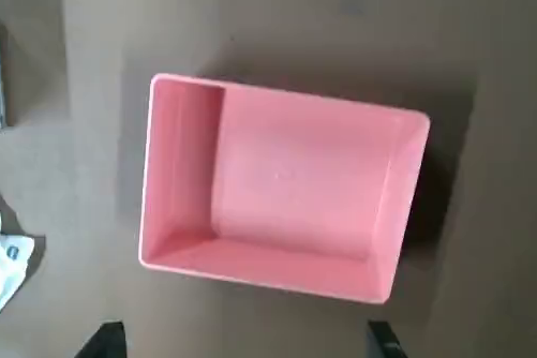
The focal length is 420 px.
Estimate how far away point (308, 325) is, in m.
0.645
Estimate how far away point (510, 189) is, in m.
0.576
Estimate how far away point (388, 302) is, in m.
0.628
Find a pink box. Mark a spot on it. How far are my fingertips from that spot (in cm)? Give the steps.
Where the fingertips would meet: at (249, 325), depth ~ 15.6 cm
Pink box: at (279, 189), depth ~ 59.3 cm
Ahead = object depth - fingertip depth = 59.3 - 15.6 = 43.7 cm
Right of the fingertips ~ 1.8 cm
Down from the fingertips ~ -4.1 cm
Distance = sqrt(ahead**2 + right**2 + down**2) = sqrt(43.7**2 + 1.8**2 + (-4.1)**2) = 43.9 cm
